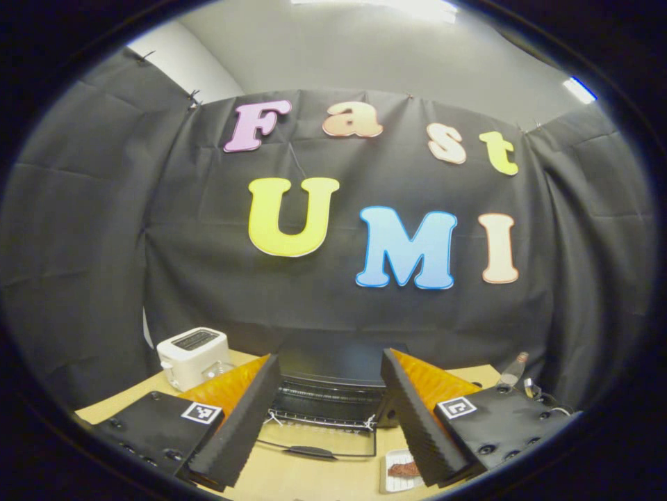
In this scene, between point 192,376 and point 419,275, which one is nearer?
point 192,376

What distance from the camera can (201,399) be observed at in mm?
69

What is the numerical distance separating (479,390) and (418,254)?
0.720m

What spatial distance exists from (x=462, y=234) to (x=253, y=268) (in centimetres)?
79.4

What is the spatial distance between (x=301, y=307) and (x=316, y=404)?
388mm

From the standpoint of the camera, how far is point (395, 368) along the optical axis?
112 mm

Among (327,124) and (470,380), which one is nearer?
(470,380)

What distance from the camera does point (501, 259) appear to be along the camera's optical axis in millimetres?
713

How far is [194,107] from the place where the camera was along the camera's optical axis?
32.38 inches

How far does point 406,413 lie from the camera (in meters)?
0.073

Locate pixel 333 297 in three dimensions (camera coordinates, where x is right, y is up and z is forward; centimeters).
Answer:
(0.0, -18.4, 75.3)

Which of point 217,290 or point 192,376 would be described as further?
point 217,290

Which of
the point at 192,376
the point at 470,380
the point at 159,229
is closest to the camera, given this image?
the point at 192,376

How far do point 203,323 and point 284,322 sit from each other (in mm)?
362

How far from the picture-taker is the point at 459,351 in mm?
693

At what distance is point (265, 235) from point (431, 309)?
677 millimetres

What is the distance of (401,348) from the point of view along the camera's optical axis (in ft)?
1.819

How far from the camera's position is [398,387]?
0.096 metres

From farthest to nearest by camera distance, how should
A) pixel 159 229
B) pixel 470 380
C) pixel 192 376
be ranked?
pixel 159 229, pixel 470 380, pixel 192 376

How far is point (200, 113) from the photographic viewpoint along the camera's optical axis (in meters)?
0.823

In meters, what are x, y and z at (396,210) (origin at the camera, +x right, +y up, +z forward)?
(0.227, 0.164, 0.768)

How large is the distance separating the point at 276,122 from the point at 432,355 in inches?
50.00

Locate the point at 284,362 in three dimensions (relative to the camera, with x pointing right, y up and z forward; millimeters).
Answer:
(-112, -295, 448)
